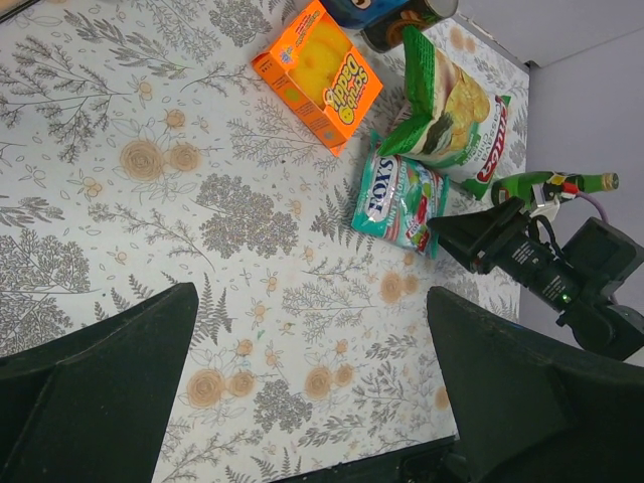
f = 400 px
1. From the TCP, which is closer: the orange pack at 332,98 or the bag at 404,195?
the orange pack
